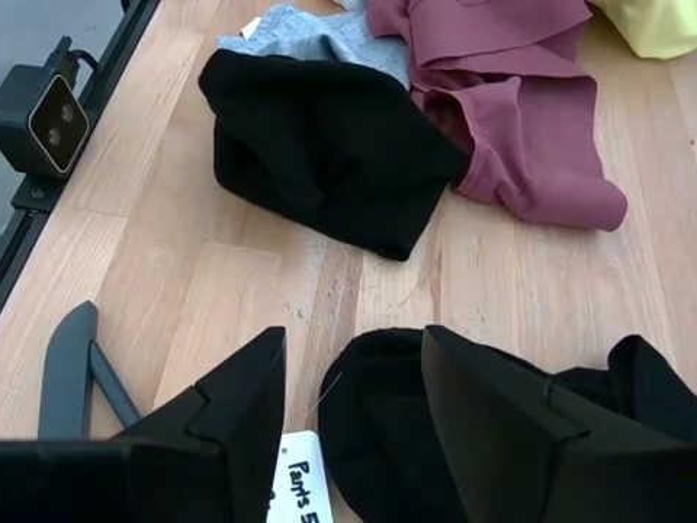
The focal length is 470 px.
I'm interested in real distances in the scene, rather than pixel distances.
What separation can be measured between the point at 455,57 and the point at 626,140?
0.14 metres

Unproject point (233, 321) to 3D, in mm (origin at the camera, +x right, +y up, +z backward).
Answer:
(-63, -32, -248)

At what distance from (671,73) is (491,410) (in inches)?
17.71

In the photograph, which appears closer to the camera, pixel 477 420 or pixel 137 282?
pixel 477 420

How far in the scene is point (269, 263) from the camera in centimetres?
26.8

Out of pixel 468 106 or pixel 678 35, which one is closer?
pixel 468 106

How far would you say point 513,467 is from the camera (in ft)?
0.23

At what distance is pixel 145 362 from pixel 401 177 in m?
0.17

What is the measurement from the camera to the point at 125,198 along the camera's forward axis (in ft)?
0.89

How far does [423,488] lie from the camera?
19.5 centimetres

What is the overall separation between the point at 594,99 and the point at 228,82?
0.28 metres

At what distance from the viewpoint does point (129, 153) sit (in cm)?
28.7

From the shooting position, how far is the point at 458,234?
0.30m

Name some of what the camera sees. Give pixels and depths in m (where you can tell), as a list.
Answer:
- grey hanger bar [74,365]
- larger black cloth [385,422]: 0.205 m

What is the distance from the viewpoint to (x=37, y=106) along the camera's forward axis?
230 mm

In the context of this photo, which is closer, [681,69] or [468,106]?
[468,106]

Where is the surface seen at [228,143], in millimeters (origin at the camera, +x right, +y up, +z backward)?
(-70, 69, -269)

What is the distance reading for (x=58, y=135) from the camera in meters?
0.25
